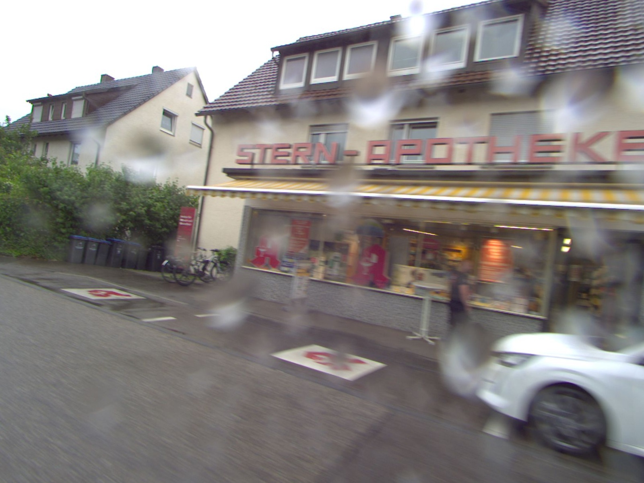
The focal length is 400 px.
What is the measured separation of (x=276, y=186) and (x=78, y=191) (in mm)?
8184

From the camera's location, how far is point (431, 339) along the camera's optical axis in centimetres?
829

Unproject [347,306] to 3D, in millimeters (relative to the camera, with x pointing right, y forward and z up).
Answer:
(622, 9512, -1504)

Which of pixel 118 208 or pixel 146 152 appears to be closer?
pixel 118 208

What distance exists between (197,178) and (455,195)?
1952 centimetres

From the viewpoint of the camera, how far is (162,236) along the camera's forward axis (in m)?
16.8

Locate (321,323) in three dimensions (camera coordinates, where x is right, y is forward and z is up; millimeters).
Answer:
(-12, 8465, -1690)

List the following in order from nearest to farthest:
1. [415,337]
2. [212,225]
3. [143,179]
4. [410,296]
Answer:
[415,337]
[410,296]
[212,225]
[143,179]

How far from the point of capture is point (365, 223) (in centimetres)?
953

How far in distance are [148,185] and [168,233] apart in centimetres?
238

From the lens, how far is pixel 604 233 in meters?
7.40

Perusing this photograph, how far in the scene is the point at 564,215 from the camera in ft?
18.7

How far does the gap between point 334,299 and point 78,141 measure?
57.2 ft

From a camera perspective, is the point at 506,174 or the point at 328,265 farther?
the point at 328,265

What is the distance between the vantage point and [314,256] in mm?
10424

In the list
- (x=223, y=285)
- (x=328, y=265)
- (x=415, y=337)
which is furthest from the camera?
(x=223, y=285)

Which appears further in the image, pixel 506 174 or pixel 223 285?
pixel 223 285

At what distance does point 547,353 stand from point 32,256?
48.4 ft

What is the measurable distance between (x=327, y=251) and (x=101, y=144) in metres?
14.6

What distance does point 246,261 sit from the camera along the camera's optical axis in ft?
37.2

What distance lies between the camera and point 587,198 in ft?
21.0

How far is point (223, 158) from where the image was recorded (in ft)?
48.5

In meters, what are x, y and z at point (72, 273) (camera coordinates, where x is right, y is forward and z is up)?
(-7.01, 10.92, -0.86)
